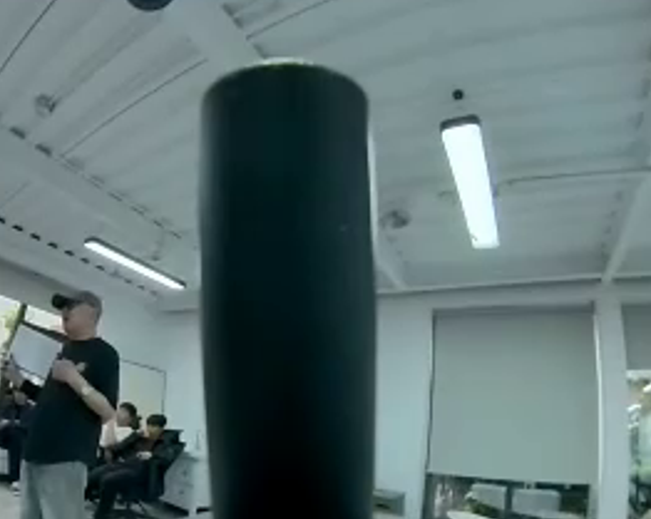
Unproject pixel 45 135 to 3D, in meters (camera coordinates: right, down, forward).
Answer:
(-1.897, -0.924, 2.212)

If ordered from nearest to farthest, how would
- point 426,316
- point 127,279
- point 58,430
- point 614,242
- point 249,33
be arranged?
point 58,430, point 249,33, point 614,242, point 426,316, point 127,279

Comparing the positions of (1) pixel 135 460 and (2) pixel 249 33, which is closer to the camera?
(2) pixel 249 33

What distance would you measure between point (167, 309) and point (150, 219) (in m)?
2.136

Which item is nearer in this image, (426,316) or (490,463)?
(490,463)

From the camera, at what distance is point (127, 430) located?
3.373 metres

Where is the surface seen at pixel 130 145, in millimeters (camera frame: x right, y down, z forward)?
(-1276, -792, 2318)

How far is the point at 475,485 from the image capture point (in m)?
2.762

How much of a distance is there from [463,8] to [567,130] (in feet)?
3.042

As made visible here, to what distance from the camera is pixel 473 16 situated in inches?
56.66

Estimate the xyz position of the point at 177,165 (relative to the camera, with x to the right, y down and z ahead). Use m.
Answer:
(-1.008, -0.672, 2.494)

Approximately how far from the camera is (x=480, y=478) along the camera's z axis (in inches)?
108.92

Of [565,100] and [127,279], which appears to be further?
[127,279]

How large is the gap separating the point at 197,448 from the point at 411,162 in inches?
145.03

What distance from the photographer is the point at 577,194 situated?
2.299m

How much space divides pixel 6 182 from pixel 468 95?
142.29 inches

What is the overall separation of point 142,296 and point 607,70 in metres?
5.183

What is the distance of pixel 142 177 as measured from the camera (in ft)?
8.611

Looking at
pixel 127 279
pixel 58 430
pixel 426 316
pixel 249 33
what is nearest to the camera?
pixel 58 430

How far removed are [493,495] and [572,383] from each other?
1180mm

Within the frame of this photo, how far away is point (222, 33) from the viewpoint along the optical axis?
60.92 inches

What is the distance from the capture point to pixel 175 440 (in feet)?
10.878

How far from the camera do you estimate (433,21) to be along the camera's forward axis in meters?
1.489
